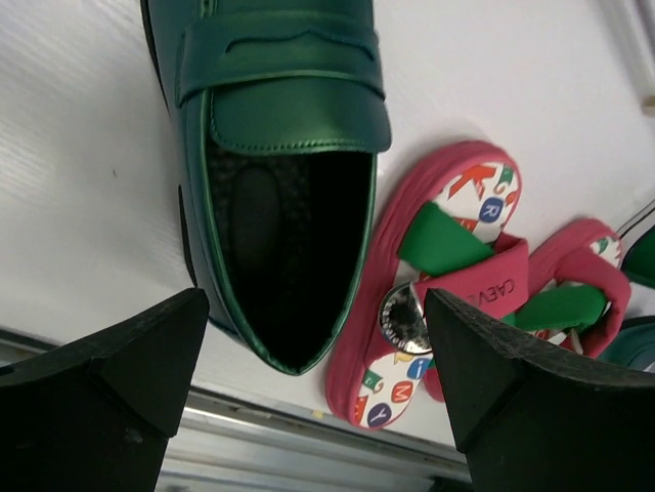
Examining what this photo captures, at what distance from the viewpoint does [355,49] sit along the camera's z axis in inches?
6.94

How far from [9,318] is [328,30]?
228mm

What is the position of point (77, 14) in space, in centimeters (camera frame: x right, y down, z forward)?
(-11.9, -11.1, 18.6)

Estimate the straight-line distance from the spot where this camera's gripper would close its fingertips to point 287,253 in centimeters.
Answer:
9.2

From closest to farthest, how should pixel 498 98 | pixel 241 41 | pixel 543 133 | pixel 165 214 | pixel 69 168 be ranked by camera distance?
pixel 241 41, pixel 69 168, pixel 165 214, pixel 498 98, pixel 543 133

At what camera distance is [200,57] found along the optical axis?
0.159 meters

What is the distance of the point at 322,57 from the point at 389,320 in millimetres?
175

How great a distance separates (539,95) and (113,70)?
31.6 cm

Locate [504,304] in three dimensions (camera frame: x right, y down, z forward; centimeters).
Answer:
(12.4, 3.8, 28.4)

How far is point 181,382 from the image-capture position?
0.416 feet

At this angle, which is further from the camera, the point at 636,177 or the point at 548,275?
the point at 636,177

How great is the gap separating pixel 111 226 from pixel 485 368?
0.700ft

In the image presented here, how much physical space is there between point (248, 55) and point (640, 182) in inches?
18.88

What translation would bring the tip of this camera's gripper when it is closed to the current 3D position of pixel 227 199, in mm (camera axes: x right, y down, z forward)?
(-50, -45, 70)

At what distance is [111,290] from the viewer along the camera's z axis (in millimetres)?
240

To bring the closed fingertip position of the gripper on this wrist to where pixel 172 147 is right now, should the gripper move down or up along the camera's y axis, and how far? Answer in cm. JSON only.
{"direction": "up", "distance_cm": 7.5}

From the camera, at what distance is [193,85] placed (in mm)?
158

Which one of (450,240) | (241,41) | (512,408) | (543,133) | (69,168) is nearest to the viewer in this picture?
(512,408)

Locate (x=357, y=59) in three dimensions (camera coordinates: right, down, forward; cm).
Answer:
(1.2, -8.5, 17.6)

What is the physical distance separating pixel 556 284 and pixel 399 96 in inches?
9.80

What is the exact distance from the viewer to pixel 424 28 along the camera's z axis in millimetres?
264

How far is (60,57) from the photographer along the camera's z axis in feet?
0.620

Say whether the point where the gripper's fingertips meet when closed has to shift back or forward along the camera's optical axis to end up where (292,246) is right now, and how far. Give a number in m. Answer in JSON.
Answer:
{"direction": "forward", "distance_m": 0.088}

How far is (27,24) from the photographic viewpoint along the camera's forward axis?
7.07 inches

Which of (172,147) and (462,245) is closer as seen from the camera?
(172,147)

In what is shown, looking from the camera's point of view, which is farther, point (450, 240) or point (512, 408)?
point (450, 240)

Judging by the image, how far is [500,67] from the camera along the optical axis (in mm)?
303
